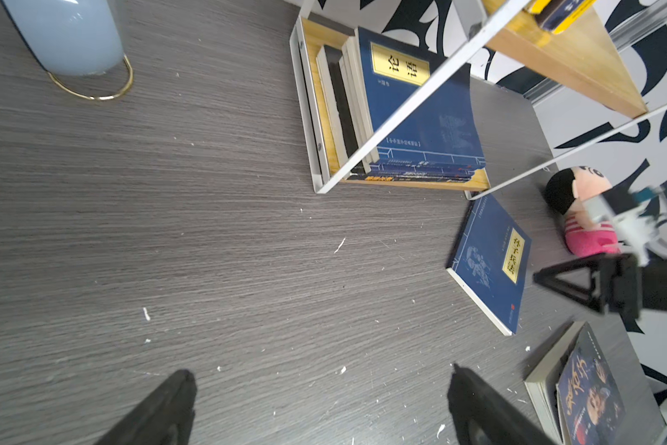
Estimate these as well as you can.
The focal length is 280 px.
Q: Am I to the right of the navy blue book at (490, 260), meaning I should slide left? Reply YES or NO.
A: NO
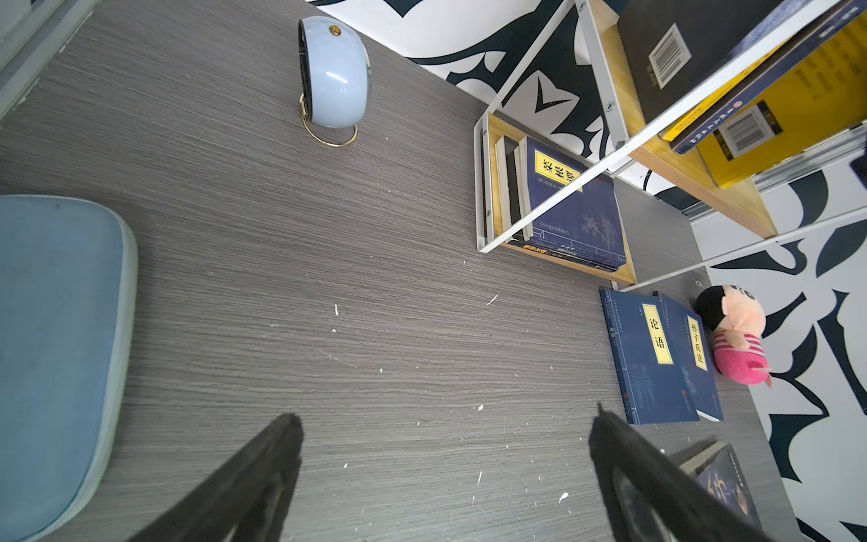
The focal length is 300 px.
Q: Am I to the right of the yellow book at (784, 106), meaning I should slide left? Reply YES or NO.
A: NO
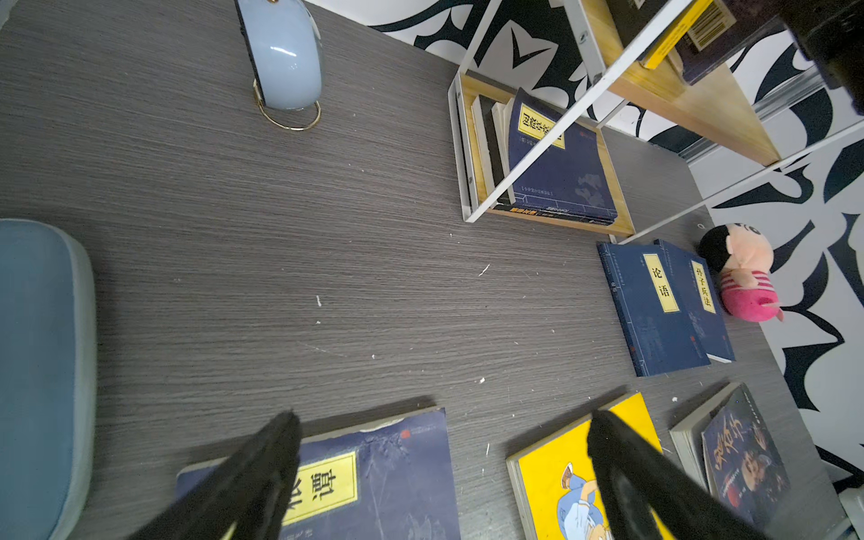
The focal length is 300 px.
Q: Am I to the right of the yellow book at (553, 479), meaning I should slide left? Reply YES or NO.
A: NO
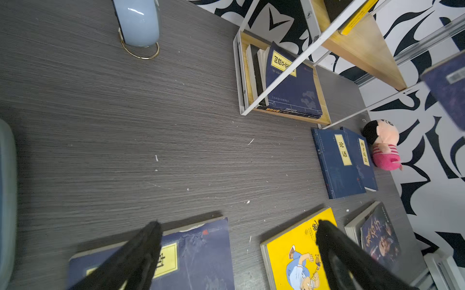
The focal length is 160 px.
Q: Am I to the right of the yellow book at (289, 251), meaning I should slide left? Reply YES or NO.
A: NO
